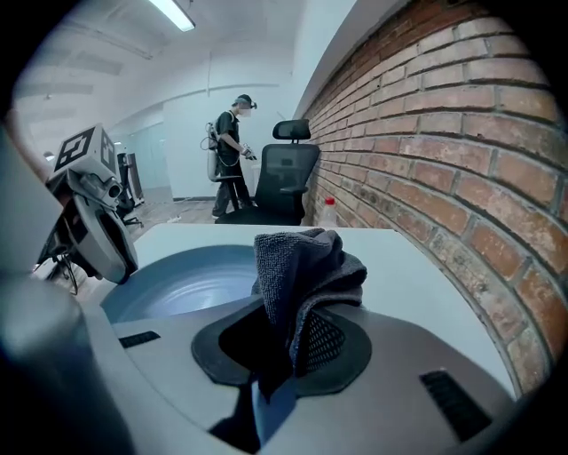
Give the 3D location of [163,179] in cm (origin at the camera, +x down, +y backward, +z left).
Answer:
(-105.2, -227.7, 265.5)

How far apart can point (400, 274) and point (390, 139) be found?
0.38m

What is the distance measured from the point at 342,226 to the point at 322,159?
555mm

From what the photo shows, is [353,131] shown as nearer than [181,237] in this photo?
No

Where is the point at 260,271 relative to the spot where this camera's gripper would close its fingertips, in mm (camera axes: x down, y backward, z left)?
(-25, 25, 8)

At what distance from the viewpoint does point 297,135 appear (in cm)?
95.4

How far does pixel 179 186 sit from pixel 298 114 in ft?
8.27

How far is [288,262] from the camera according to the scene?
0.259 feet

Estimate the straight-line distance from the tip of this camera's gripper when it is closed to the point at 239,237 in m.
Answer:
0.15

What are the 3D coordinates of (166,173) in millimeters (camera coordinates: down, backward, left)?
(-1145, -2233, 2542)

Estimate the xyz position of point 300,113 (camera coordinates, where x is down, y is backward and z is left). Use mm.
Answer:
(-1365, -1324, -199)

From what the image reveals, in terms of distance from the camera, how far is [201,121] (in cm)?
173.0

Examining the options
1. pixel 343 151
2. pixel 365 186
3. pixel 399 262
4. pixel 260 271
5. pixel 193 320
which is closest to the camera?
pixel 193 320

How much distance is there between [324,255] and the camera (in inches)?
3.70

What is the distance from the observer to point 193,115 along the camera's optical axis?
1656 mm

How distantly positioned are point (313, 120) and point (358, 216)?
44.74 inches

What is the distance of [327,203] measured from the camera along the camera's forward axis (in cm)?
42.8

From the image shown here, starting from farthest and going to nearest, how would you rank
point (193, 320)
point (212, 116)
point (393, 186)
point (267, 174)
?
point (212, 116) > point (267, 174) > point (393, 186) > point (193, 320)

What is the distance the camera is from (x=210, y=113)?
5.539 feet

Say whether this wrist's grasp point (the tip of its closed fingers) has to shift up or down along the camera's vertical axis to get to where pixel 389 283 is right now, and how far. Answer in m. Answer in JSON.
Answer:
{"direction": "down", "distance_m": 0.029}

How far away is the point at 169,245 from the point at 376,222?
0.53 meters

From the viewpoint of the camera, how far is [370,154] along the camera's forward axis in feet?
1.27

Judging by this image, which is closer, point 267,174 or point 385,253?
point 385,253

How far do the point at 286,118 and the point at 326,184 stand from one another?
1.86 metres

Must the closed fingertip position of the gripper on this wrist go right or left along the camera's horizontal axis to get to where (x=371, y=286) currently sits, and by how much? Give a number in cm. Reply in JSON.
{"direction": "right", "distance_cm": 12.4}

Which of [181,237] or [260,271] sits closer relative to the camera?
[260,271]

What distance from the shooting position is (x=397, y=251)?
21.7 cm
